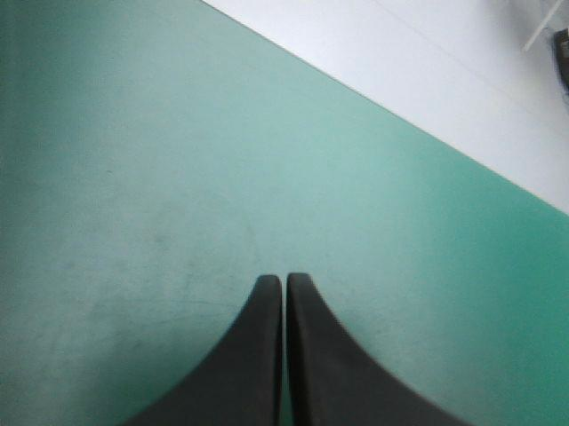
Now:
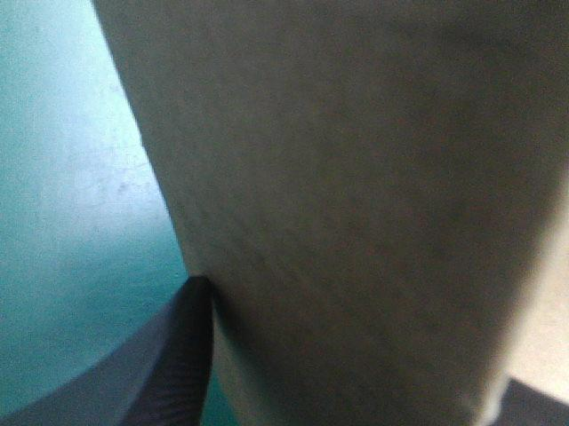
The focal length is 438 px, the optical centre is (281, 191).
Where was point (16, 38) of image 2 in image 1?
[89, 182]
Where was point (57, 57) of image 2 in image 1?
[120, 205]
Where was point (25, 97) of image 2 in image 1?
[80, 239]
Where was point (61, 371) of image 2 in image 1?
out of view
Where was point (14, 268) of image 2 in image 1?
[15, 424]
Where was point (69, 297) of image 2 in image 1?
out of view
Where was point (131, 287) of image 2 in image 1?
out of view
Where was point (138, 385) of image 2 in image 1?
on the gripper
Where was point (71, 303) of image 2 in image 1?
out of view
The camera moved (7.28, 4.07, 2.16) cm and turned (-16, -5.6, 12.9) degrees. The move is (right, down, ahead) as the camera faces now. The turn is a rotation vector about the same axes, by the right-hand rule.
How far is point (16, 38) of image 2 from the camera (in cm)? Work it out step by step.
Match in image 1: (89, 182)
Lens distortion: small
Corrected for the turn = (89, 182) rotated by (16, 5.6, -12.9) degrees = (122, 99)
Disparity in x = 122 - 16 = 106 px
Pixels from centre = 122 - 281 = -159 px
Depth = (focal length * move right - pixels from centre * move ahead) / disparity = (438 * 7.28 - (-159) * 2.16) / 106 = (3188.64 - (-343.44)) / 106 = 3532.08 / 106 = 33.3 cm
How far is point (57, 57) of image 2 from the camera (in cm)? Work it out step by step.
Match in image 1: (120, 205)
Lens distortion: small
Corrected for the turn = (120, 205) rotated by (16, 5.6, -12.9) degrees = (158, 114)
Disparity in x = 158 - 57 = 101 px
Pixels from centre = 158 - 281 = -123 px
Depth = (focal length * move right - pixels from centre * move ahead) / disparity = (438 * 7.28 - (-123) * 2.16) / 101 = (3188.64 - (-265.68)) / 101 = 3454.32 / 101 = 34.2 cm
